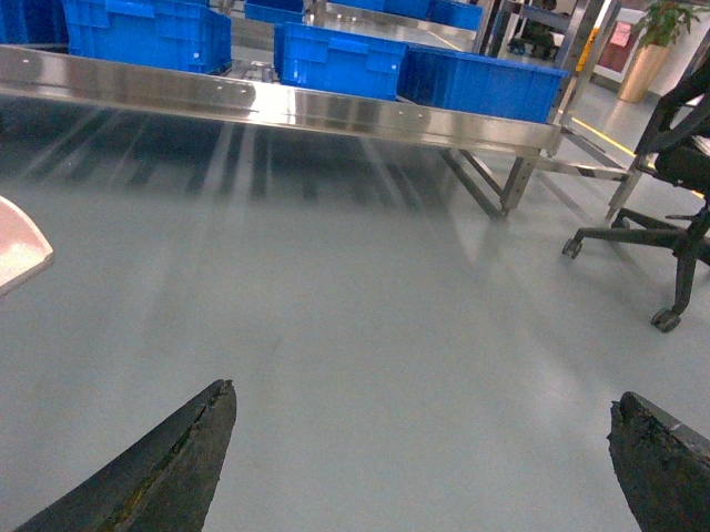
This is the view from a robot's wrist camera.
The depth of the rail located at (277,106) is 1.13 m.
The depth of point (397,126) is 1.23 m.
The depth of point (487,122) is 1.28 m.
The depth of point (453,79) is 1.22 m.
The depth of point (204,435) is 0.08 m.
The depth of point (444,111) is 1.23 m.
